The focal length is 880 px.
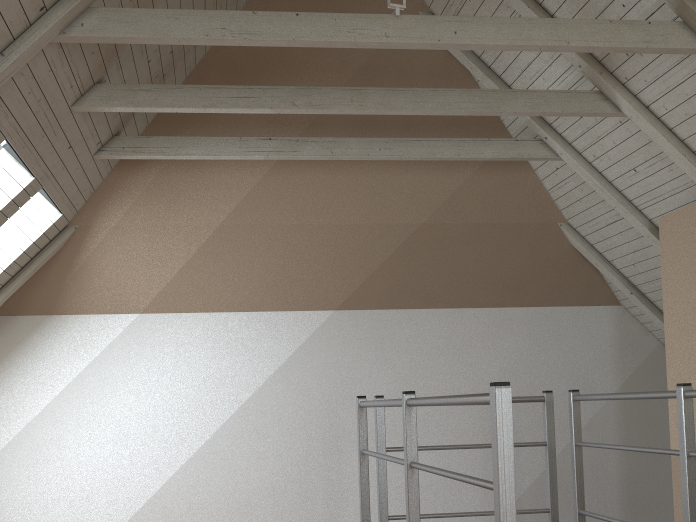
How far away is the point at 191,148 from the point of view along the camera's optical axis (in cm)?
381

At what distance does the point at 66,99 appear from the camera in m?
3.08

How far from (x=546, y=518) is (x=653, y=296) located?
1286 mm

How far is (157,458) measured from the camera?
4.36 m

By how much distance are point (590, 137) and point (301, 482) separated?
217 cm

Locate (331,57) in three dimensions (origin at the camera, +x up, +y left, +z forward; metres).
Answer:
(0.90, 0.08, 4.03)

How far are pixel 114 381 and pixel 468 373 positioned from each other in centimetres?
185

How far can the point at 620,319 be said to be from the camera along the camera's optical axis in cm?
486

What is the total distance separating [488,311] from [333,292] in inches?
33.7

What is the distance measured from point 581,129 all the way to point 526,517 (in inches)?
80.9

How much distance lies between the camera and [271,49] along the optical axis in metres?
3.97

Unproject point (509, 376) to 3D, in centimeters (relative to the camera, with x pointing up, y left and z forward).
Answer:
(-62, -87, 471)

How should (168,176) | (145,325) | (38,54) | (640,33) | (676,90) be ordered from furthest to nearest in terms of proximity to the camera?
(145,325) > (168,176) > (676,90) > (640,33) > (38,54)

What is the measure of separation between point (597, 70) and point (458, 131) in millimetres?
960

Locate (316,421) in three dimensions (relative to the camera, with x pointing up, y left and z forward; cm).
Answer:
(-83, 16, 451)

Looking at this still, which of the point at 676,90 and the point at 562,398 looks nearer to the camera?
the point at 676,90

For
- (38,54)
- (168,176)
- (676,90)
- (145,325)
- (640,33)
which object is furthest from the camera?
(145,325)

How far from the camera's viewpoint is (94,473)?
430 centimetres

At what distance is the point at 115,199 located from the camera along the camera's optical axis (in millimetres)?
4176

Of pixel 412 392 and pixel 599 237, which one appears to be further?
pixel 599 237

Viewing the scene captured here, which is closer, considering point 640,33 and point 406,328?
point 640,33

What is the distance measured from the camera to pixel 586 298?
4.82m

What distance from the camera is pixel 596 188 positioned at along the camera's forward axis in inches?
159
